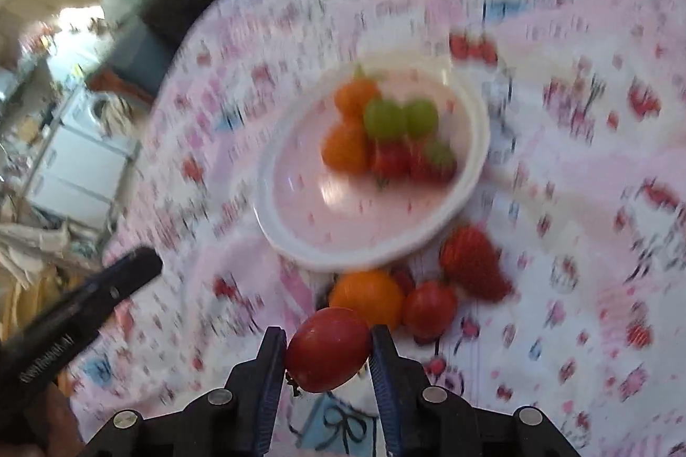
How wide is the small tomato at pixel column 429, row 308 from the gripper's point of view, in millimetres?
Just about 34 millimetres.

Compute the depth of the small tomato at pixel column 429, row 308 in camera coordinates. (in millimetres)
Estimated at 163 millimetres.

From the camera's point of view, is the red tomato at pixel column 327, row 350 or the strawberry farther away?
That would be the strawberry.

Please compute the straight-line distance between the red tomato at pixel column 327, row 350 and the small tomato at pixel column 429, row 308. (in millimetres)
Around 76 millimetres.

